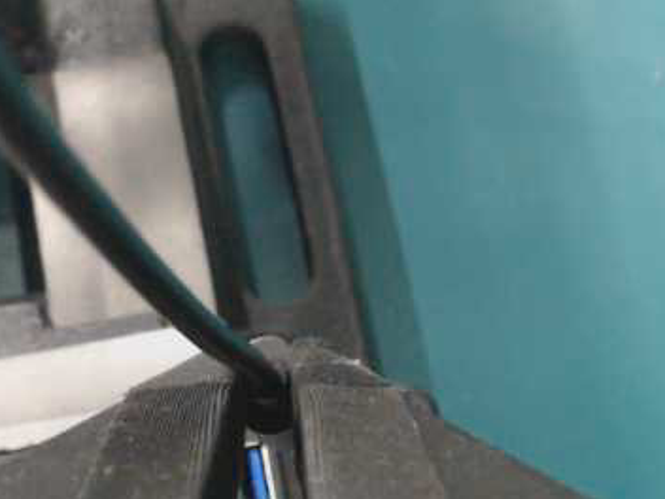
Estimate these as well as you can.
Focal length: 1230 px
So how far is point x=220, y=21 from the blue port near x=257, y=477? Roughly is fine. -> Around 13 centimetres, point to point.
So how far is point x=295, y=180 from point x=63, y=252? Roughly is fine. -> Around 6 centimetres, point to point.
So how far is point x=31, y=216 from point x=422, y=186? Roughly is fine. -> Around 9 centimetres, point to point.
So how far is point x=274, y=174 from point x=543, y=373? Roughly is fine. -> Around 8 centimetres, point to point.
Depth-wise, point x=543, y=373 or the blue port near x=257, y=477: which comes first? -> The blue port near x=257, y=477 is in front.
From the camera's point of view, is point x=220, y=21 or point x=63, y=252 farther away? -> Point x=220, y=21 is farther.
